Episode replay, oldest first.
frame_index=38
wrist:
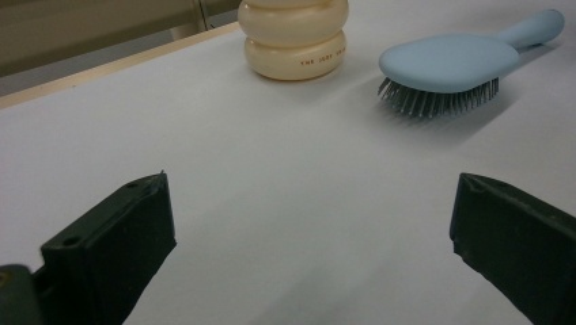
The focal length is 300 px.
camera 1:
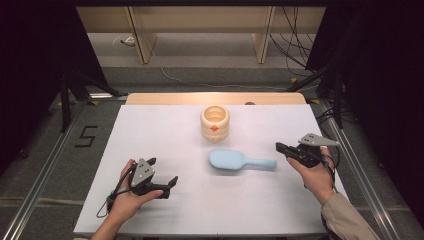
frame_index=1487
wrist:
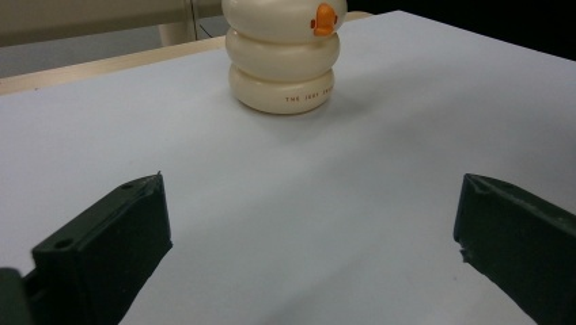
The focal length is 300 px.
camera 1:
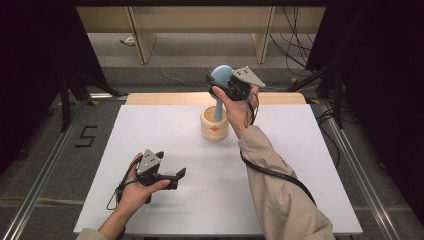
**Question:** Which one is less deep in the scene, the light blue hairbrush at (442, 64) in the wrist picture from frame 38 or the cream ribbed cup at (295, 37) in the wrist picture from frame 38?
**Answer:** The light blue hairbrush, I think.

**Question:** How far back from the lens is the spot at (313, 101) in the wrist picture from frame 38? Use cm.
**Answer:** About 25.9 cm.

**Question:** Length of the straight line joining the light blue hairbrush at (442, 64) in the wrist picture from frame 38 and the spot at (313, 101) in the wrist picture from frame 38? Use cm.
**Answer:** 10.3 cm

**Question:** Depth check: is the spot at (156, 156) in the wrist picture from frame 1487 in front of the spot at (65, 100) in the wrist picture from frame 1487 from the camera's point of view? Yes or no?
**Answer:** yes

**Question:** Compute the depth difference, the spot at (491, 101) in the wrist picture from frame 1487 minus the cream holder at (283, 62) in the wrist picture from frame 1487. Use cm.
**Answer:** 8.2 cm behind.

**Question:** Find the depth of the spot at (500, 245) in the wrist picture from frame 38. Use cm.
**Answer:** Roughly 6.9 cm.

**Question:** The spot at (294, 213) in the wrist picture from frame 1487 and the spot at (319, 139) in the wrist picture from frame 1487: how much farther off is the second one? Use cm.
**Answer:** The spot at (319, 139) in the wrist picture from frame 1487 is farther by 5.9 cm.

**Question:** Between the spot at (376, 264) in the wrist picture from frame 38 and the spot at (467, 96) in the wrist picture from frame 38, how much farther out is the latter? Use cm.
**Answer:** Depth difference is 9.3 cm.

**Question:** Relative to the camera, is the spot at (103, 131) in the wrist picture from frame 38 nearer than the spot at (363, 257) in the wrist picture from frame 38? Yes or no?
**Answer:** no

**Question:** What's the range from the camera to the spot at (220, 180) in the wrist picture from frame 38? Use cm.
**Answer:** The camera is 19.7 cm from the spot at (220, 180) in the wrist picture from frame 38.

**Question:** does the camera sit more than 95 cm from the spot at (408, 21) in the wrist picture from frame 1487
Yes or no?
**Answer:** no

